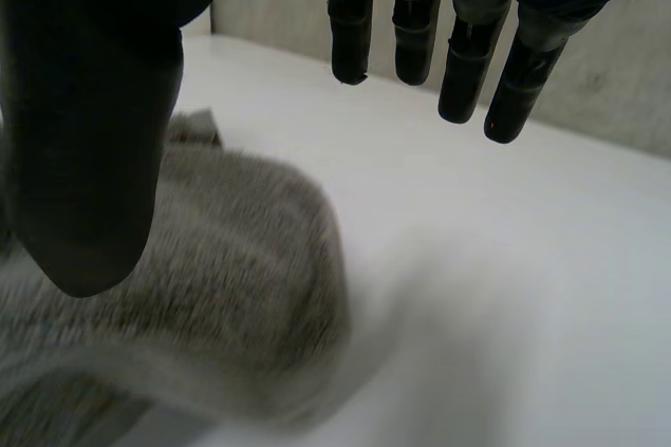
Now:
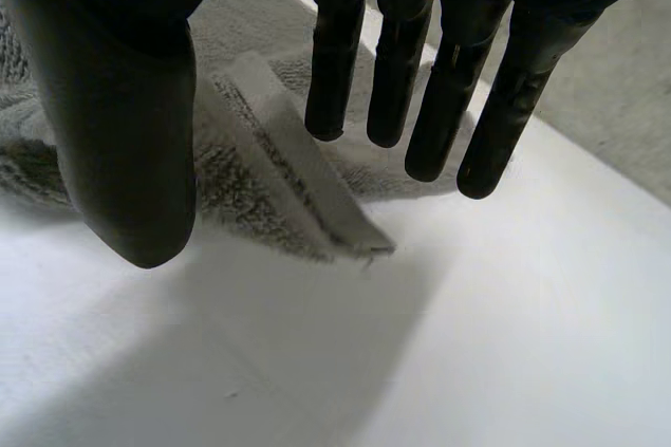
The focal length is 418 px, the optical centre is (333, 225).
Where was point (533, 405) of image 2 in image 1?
out of view
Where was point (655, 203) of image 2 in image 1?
out of view
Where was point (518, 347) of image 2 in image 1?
out of view
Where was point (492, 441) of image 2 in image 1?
out of view
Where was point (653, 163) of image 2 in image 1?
out of view
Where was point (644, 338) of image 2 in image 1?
out of view
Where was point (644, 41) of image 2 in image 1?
out of view
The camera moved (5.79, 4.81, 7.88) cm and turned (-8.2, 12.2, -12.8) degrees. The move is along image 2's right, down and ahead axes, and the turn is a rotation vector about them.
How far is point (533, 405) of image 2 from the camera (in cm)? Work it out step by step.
In image 1: out of view, so can't triangulate
Depth ≈ 17.3 cm
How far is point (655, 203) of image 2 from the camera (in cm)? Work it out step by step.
In image 1: out of view, so can't triangulate
Depth ≈ 49.4 cm
